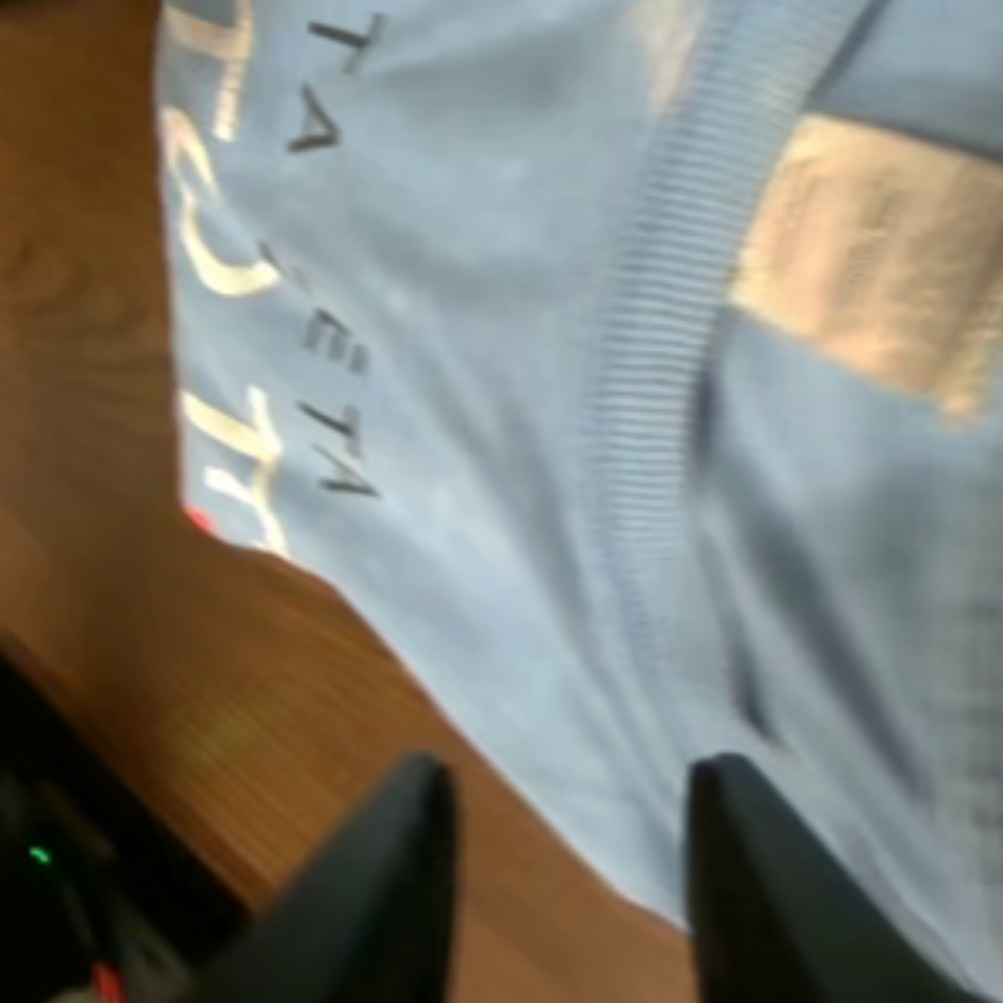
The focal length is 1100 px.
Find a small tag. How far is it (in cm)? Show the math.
Pixel: (903, 231)
Opposite edges: (843, 363), (943, 145)
Span in the image = sqrt((943 - 843)^2 + (363 - 145)^2) = 240 px
Physical span ≈ 2.8 cm
Depth = focal length * physical span / span in the image = 1100 * 2.8 / 240 = 12.8 cm
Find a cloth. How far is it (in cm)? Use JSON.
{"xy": [707, 528], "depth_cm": 15.5}
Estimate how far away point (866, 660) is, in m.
0.150
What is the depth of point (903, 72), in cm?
12.6
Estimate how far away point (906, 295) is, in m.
0.130
